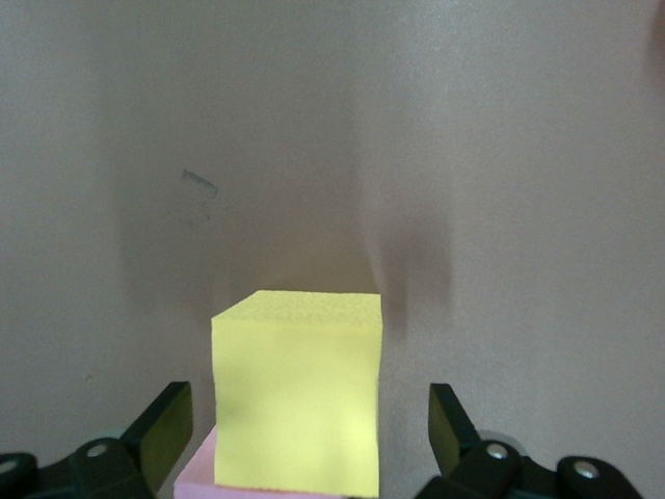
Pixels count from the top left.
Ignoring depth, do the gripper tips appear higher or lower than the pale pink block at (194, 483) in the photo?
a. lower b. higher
b. higher
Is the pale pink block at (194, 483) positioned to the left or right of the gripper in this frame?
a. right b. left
b. left
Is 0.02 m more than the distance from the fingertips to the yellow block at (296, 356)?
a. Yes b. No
b. No
